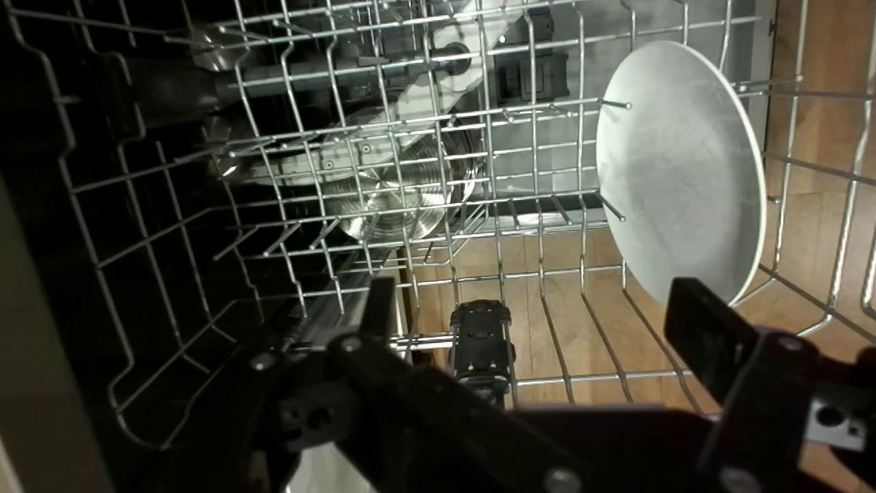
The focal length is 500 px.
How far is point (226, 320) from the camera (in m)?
0.51
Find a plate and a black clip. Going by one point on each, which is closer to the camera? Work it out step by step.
Plate: pixel (678, 170), depth ≈ 36.2 cm
Black clip: pixel (482, 339), depth ≈ 45.0 cm
Depths: 36.2 < 45.0
Closer to the camera: plate
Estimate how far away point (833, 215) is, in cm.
104.1
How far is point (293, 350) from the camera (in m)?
0.49
